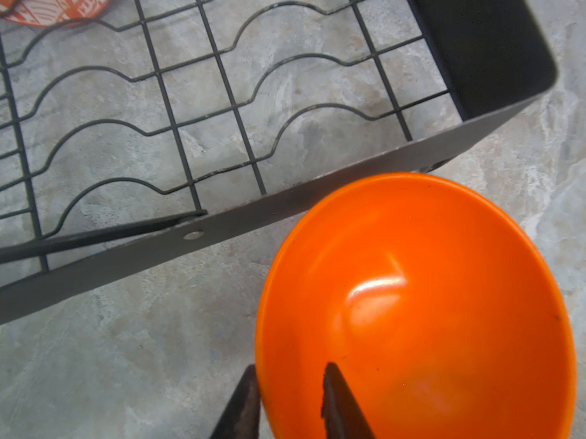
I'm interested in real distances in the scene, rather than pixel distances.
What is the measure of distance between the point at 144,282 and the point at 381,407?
148mm

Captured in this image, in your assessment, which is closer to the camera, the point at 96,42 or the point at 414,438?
the point at 414,438

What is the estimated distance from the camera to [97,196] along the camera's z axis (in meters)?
0.170

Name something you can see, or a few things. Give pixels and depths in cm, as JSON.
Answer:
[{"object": "bowl", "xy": [429, 311], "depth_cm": 12.0}]

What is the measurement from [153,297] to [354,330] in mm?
124

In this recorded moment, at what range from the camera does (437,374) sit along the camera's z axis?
112 millimetres

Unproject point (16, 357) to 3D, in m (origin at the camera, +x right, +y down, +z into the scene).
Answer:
(-0.173, 0.080, 0.159)

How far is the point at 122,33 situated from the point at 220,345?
211 millimetres

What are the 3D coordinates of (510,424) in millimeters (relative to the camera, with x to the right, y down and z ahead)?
(81, 71, 95)

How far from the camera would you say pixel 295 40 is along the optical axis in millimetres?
182

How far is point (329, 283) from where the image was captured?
4.54 inches

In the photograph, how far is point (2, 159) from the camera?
0.173 meters

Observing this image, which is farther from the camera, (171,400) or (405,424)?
(171,400)

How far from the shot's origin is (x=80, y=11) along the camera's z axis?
18.0 centimetres

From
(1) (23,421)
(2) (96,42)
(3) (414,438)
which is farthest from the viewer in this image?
(2) (96,42)

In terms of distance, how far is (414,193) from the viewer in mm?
107

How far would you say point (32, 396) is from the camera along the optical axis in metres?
0.155

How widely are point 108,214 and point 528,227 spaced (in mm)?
270
